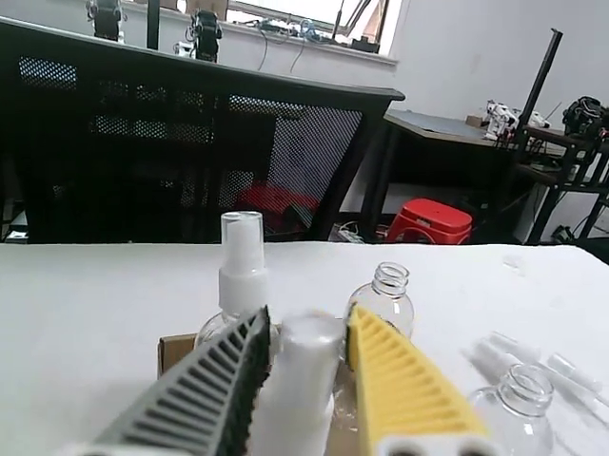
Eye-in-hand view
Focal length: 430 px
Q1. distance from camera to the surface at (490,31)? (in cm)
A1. 203.2

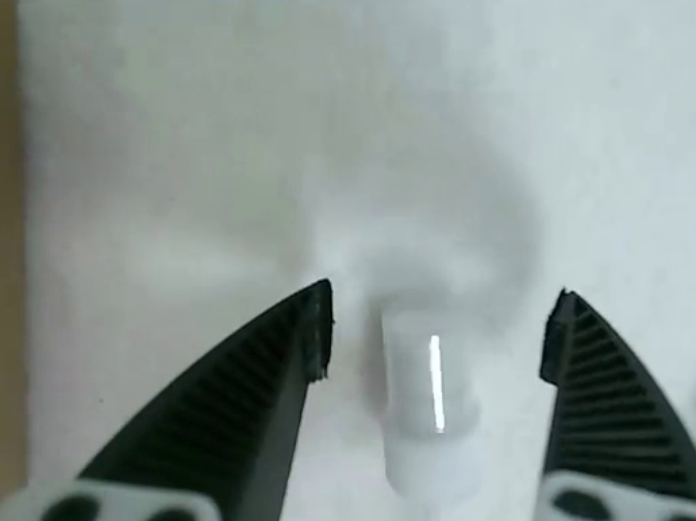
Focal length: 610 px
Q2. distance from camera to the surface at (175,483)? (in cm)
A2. 8.7

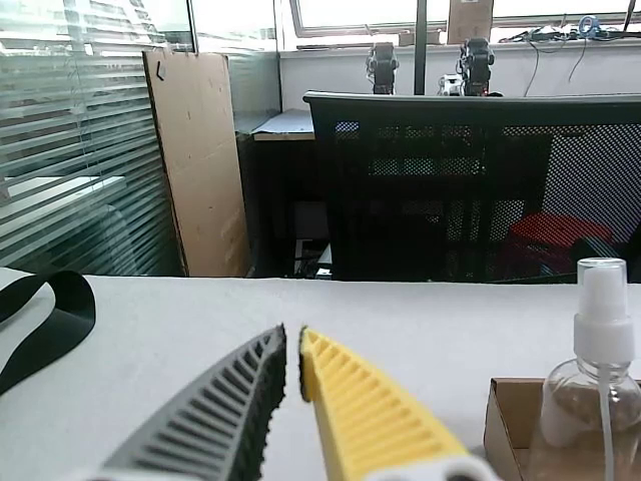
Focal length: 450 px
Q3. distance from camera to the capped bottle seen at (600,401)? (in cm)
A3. 17.5

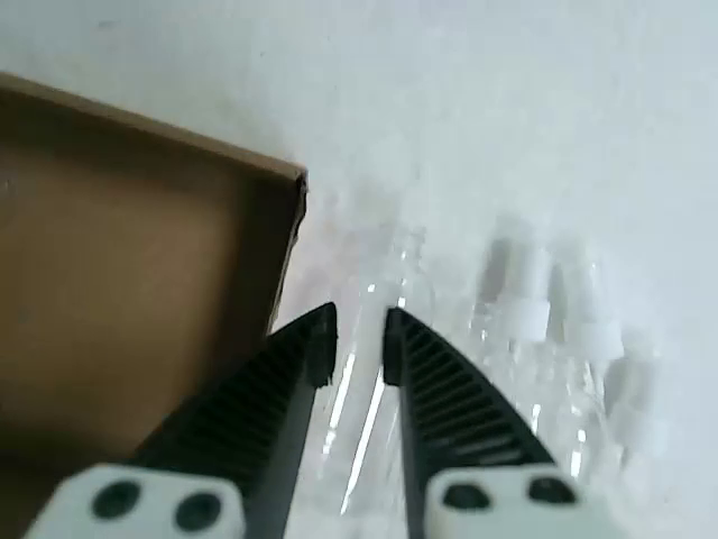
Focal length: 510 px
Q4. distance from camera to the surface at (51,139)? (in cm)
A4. 21.1

